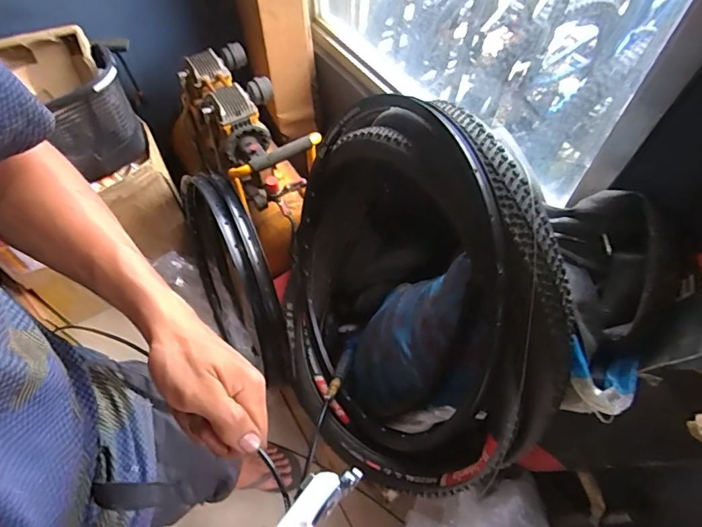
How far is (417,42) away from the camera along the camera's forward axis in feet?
6.275

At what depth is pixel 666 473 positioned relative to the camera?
709 millimetres

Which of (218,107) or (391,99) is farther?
(218,107)

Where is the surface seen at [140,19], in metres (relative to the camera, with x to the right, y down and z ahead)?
(-0.561, -0.652, 1.215)

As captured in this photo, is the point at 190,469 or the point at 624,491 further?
the point at 624,491

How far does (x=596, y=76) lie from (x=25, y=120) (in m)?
1.193

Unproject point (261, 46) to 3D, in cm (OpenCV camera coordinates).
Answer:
(-24.5, -59.9, 125.4)

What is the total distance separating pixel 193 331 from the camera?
344 mm

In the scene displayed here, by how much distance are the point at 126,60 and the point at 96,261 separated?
1.153 m

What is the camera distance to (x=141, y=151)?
114.6cm

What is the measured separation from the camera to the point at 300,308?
1.087m

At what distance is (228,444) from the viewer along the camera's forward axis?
32.0cm

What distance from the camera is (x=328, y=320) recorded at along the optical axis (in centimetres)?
120.1

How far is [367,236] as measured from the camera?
123.4cm

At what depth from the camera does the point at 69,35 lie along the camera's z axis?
1014mm

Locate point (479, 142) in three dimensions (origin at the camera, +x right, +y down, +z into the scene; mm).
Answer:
(180, -169, 636)

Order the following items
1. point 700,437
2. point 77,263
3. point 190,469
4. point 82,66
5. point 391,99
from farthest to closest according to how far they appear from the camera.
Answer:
1. point 82,66
2. point 391,99
3. point 190,469
4. point 700,437
5. point 77,263

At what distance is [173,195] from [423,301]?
0.766 m

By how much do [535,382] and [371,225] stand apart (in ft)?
2.241

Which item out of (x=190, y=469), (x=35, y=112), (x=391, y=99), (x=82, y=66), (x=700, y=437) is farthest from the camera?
(x=82, y=66)

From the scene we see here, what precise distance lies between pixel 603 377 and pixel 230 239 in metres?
0.707

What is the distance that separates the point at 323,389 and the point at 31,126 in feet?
2.612
